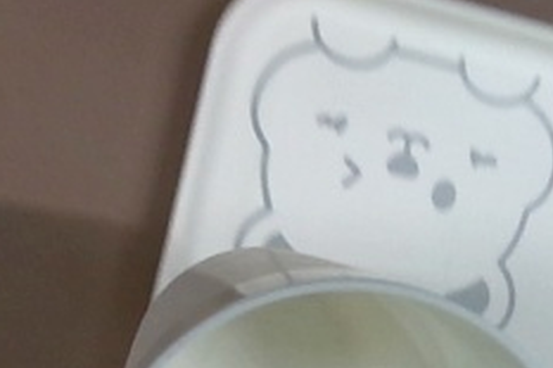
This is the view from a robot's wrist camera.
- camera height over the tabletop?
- It's 27.8 centimeters up.
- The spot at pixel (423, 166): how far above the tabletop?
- Its height is 0.0 centimeters.
